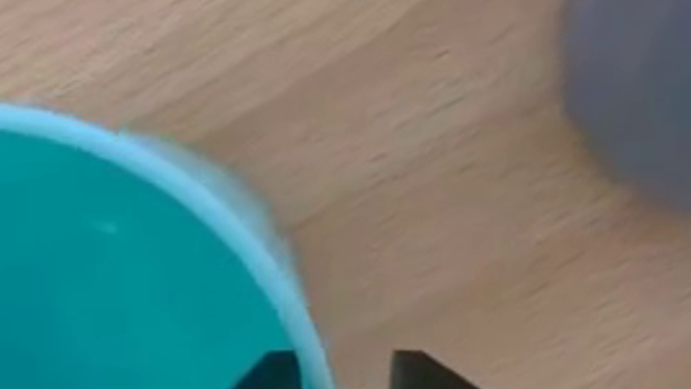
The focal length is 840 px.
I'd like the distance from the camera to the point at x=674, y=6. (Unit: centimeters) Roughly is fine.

12 centimetres.

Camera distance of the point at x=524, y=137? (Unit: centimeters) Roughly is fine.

18 centimetres.

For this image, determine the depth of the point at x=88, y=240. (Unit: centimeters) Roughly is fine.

17 centimetres.

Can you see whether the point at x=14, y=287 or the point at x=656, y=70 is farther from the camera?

The point at x=14, y=287.

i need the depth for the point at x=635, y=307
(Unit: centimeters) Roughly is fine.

19 centimetres.

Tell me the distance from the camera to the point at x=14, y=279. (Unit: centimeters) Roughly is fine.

16 centimetres.

